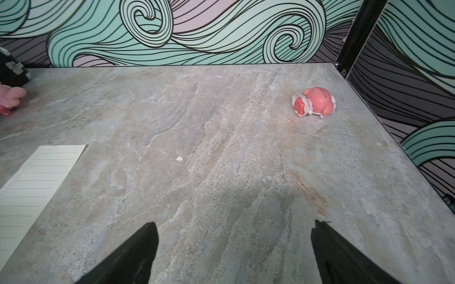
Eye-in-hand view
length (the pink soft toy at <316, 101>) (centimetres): 7.3
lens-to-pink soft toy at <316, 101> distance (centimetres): 26.4
